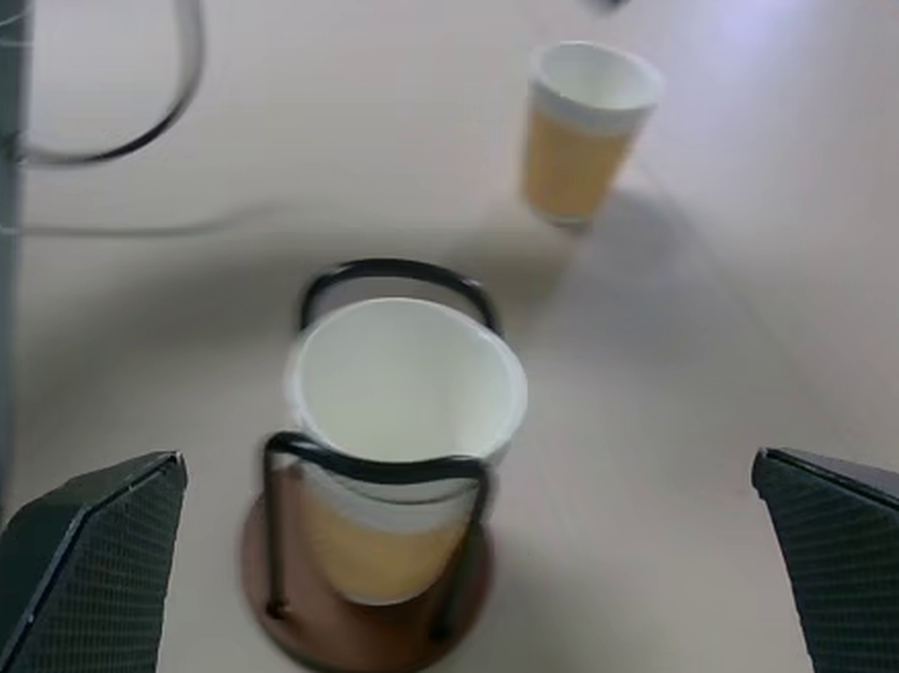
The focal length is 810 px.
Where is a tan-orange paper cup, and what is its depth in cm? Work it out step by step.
Pixel: (594, 95)
Opposite edges: (585, 222), (599, 46)
Span in the image = sqrt((599 - 585)^2 + (222 - 46)^2) = 177 px
Actual span: about 10.0 cm
Distance from the camera = focal length * actual span / span in the image = 810 * 10.0 / 177 = 45.8 cm
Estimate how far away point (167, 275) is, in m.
0.43
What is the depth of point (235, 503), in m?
0.35
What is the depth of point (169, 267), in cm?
43.5
